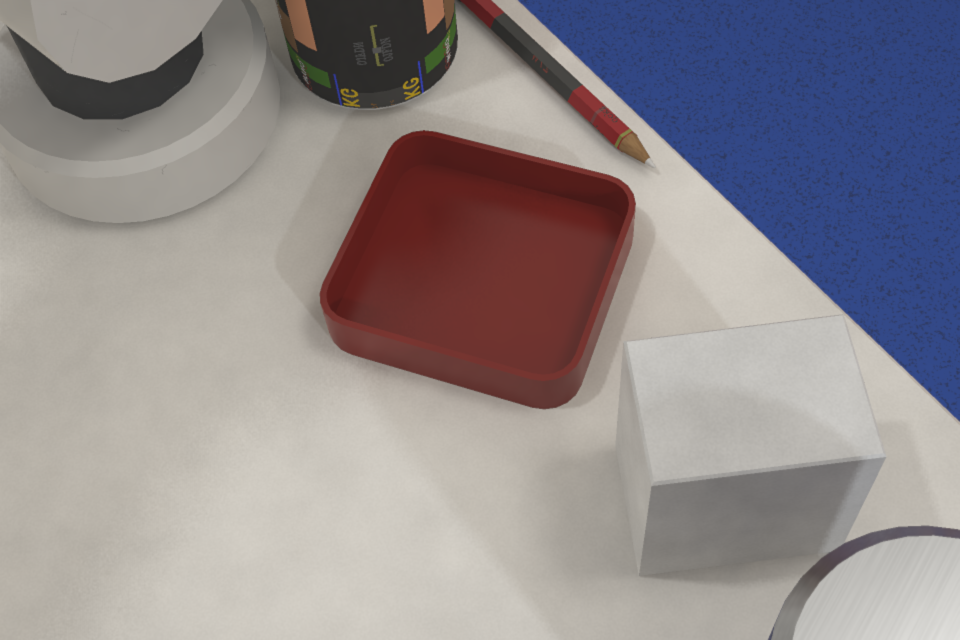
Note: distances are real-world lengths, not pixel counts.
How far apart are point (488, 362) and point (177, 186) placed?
0.441 feet

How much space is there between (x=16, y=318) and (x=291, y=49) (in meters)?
0.141

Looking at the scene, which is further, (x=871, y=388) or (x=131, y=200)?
(x=131, y=200)

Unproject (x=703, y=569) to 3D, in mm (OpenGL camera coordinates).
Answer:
(68, -76, -401)

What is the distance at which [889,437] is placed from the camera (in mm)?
420

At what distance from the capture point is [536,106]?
19.65 inches

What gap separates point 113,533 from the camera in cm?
41.8

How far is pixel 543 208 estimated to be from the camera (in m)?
0.471

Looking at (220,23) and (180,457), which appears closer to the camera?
(180,457)

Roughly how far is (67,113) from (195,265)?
70mm

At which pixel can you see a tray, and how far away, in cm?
(481, 268), 45.9 cm

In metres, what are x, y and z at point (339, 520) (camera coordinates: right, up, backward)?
(-0.045, -0.064, -0.416)

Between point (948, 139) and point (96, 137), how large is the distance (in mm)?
1018

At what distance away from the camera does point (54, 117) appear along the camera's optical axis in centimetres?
46.3

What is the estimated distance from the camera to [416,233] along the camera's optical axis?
1.535ft

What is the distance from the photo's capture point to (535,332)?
444 millimetres

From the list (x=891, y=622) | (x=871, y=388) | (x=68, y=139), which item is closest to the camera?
(x=891, y=622)

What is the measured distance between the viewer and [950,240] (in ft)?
3.997
